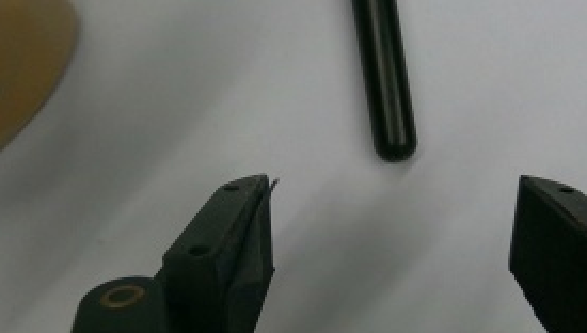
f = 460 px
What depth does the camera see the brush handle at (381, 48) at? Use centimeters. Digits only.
11.9
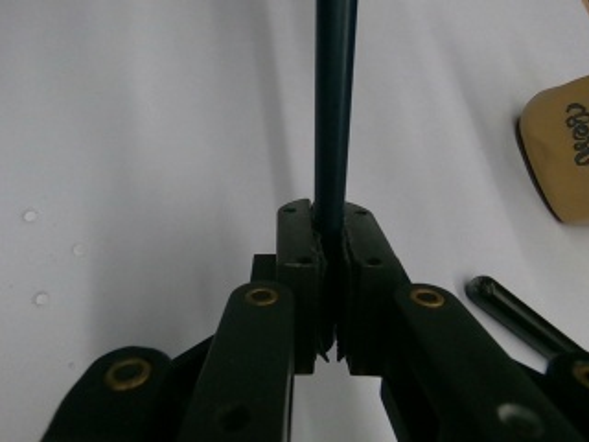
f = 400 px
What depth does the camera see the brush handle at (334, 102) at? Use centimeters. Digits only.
6.8
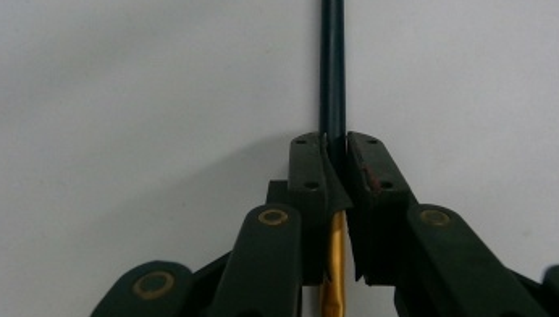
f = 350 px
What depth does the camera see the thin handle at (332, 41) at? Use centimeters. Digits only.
10.6
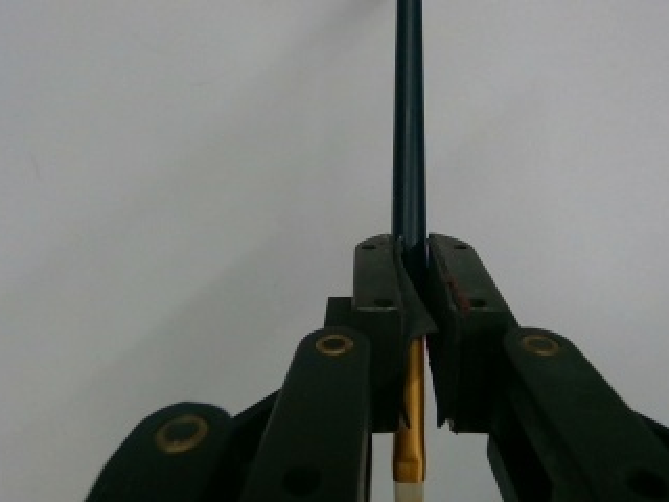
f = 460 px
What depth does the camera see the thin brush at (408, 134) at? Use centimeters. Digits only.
10.7
